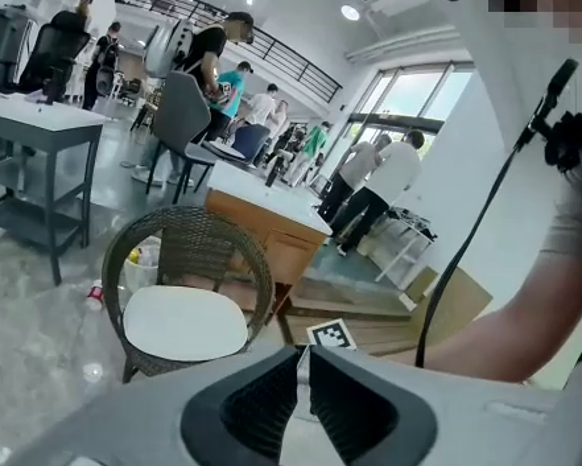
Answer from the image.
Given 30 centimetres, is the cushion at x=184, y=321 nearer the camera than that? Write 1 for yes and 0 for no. 0
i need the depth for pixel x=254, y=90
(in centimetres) Maybe 517 centimetres.
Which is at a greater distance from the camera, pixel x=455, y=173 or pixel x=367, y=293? Probably pixel x=455, y=173.
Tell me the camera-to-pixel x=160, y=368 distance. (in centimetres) It's roughly 42 centimetres from the lens.
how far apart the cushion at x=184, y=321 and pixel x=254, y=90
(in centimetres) Best guess: 641 centimetres.
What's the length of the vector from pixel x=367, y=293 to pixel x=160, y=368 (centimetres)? My estimate is 194 centimetres.
